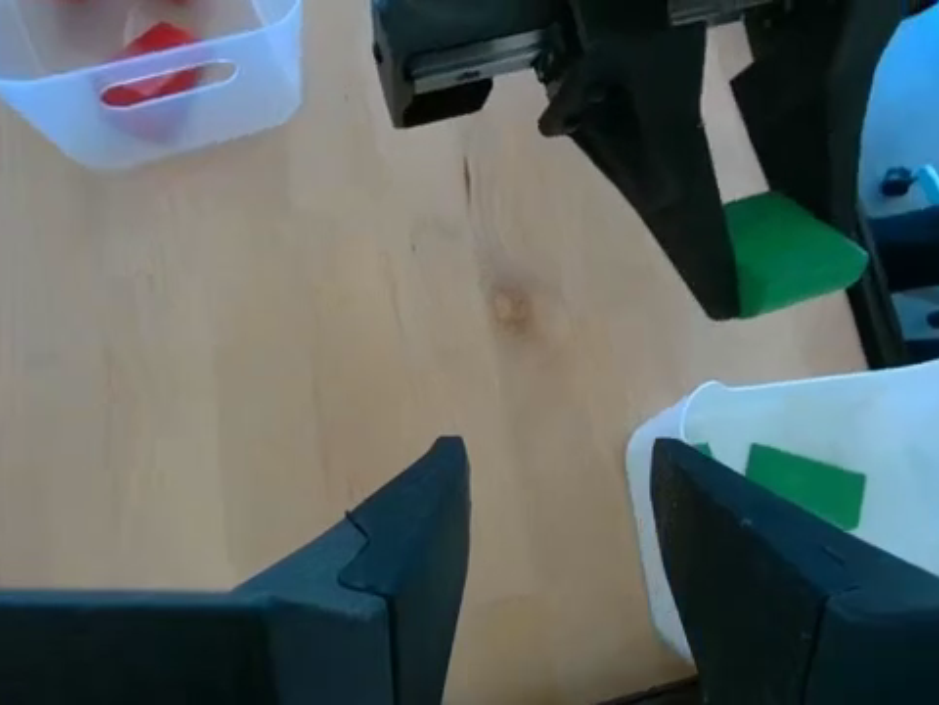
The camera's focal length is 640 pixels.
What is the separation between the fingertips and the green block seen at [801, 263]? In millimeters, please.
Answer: Looks like 104 millimeters.
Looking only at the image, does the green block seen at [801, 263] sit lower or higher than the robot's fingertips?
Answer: In the image, the green block seen at [801, 263] appears higher than the robot's fingertips.
